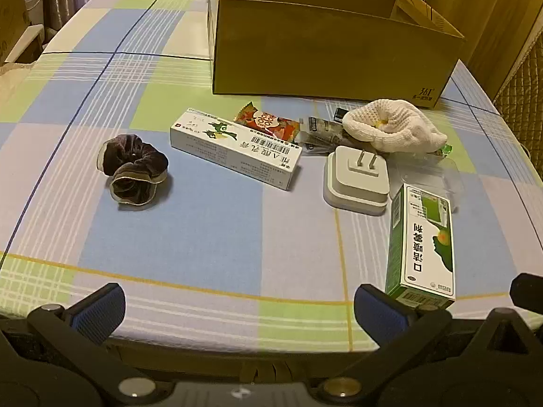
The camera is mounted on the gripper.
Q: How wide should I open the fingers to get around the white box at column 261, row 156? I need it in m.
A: It measures about 0.045 m.
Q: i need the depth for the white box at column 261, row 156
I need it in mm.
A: Estimated at 323 mm.
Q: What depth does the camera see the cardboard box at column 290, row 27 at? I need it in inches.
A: I'd estimate 13.8 in.
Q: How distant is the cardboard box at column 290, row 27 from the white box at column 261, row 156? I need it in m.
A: That's roughly 0.157 m.
